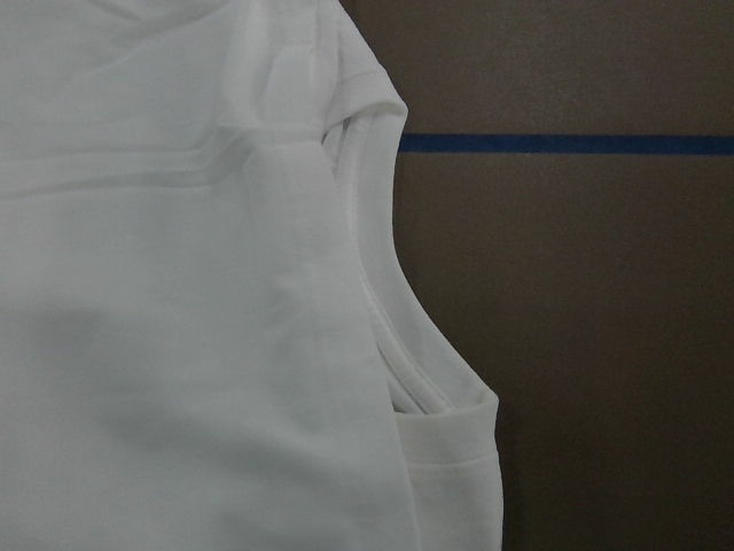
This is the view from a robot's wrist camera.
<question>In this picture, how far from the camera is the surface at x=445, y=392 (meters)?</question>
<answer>About 0.229m.</answer>
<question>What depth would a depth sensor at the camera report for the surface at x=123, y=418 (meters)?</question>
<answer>About 0.233m.</answer>
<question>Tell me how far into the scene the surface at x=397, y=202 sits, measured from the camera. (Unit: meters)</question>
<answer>About 0.254m.</answer>
